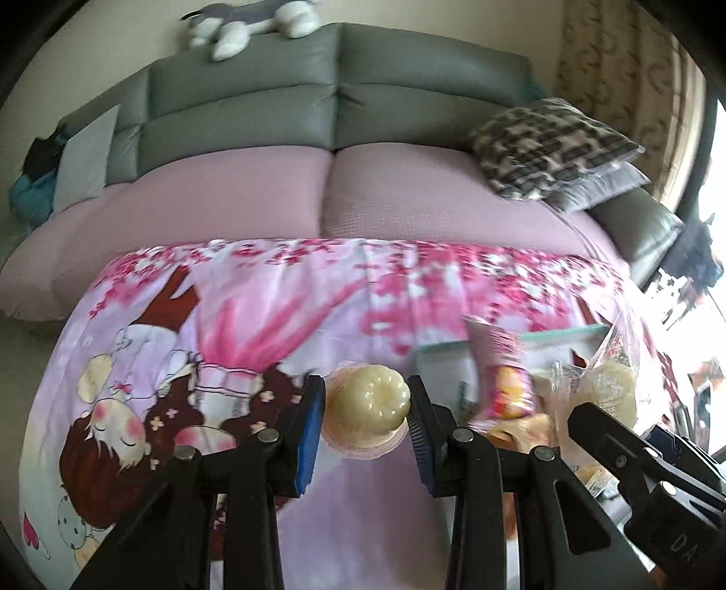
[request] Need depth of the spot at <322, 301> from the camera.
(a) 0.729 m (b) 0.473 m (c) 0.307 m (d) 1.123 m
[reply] c
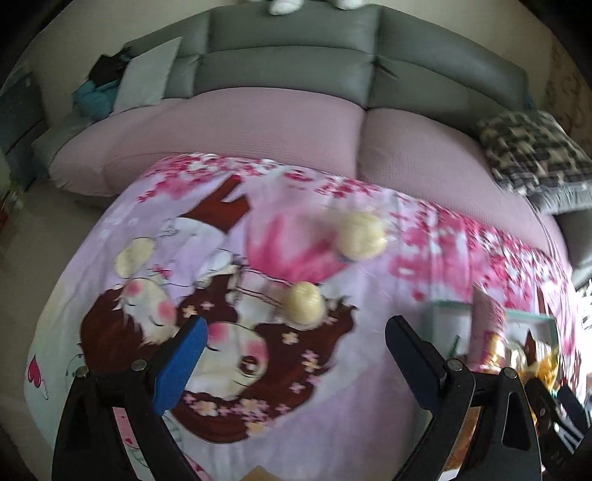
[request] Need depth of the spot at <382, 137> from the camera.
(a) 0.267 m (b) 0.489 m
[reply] b
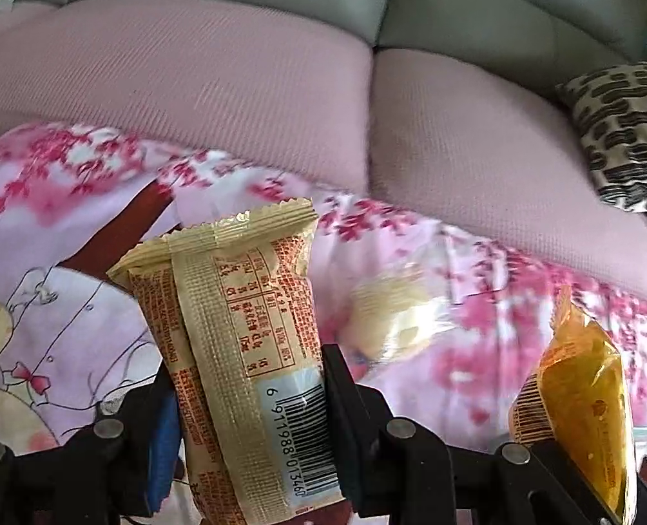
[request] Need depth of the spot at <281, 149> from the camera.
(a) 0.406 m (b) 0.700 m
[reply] a
